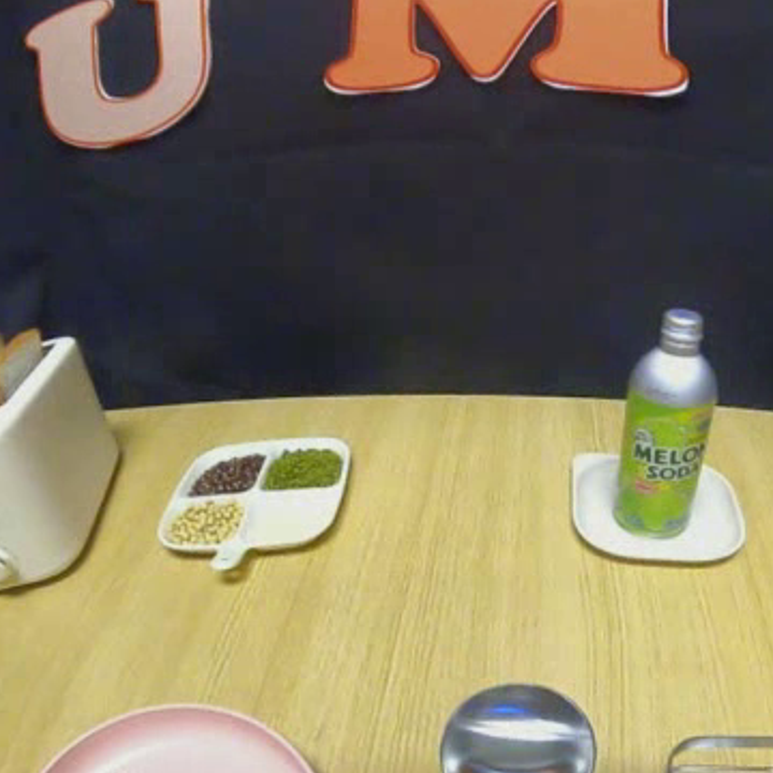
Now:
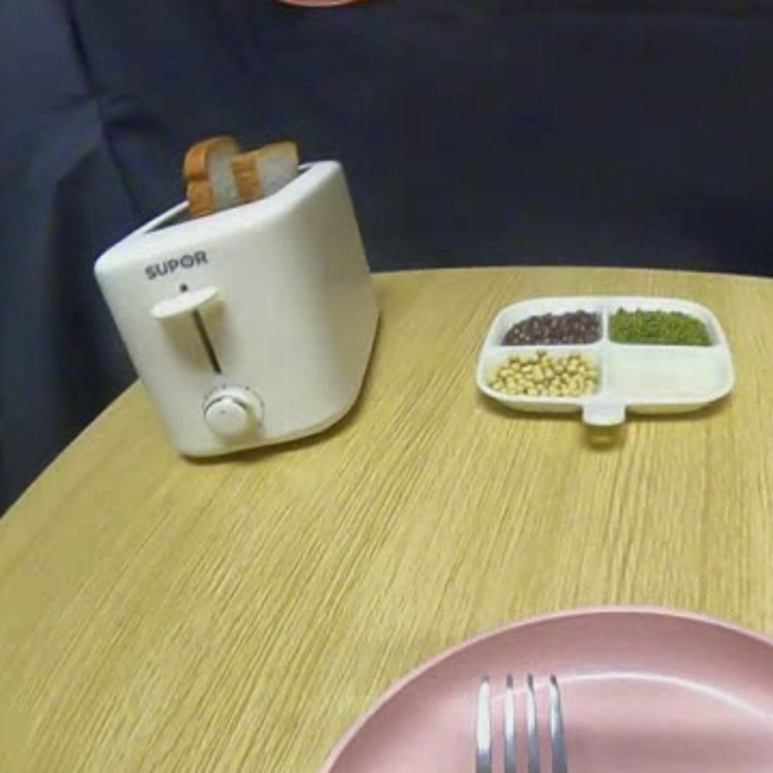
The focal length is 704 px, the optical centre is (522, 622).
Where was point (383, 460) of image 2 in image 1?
[95, 594]
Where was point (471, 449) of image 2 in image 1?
[150, 585]
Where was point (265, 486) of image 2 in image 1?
[23, 614]
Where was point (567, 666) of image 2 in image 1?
[160, 741]
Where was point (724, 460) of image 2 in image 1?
[311, 585]
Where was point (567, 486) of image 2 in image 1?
[201, 612]
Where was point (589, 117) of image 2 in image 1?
[294, 259]
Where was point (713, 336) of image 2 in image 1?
[340, 473]
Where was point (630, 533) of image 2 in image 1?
[228, 647]
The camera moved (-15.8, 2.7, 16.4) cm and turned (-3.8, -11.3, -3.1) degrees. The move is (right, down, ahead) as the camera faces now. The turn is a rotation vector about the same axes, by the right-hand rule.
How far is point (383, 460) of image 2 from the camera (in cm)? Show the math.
Match in image 1: (95, 594)
Lens distortion: too large to triangulate
Depth ~ 37.6 cm
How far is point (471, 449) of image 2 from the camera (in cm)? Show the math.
Match in image 1: (150, 585)
Lens distortion: too large to triangulate
Depth ~ 37.6 cm
